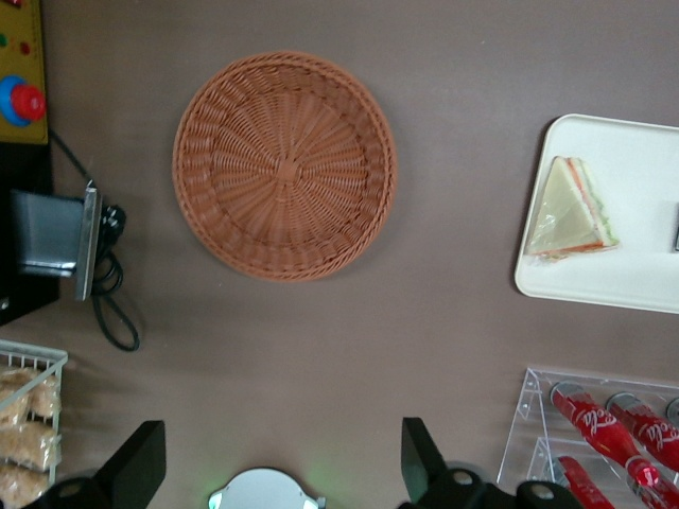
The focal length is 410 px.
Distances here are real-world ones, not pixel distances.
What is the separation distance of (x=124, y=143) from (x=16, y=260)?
209mm

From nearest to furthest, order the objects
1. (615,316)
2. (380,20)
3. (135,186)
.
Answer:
1. (380,20)
2. (135,186)
3. (615,316)

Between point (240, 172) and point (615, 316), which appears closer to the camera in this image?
point (240, 172)

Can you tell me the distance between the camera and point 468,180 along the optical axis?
0.593 m

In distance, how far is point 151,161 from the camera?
0.587 metres

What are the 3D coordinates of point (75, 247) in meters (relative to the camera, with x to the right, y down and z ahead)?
(-0.372, -0.017, 0.571)

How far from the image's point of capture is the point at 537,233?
1.985 feet

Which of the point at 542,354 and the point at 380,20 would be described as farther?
the point at 542,354

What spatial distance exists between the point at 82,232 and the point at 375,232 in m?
0.388

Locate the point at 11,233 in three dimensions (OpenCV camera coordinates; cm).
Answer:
(-42.7, -3.4, 52.7)

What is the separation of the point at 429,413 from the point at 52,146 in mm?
702

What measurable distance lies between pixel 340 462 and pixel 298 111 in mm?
573

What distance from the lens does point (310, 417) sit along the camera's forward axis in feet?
2.247

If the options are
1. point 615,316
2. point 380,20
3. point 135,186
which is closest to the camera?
point 380,20

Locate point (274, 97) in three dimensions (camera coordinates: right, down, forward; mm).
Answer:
(-91, -219, 551)

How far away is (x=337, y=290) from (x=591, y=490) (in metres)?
0.433

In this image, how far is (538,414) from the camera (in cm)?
67.9

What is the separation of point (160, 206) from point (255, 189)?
0.147 metres

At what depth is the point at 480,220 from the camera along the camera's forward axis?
60.6 centimetres

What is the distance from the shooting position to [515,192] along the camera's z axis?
1.957ft

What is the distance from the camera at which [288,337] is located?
0.651 meters

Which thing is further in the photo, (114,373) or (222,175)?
(114,373)

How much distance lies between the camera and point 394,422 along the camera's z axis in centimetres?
68.7
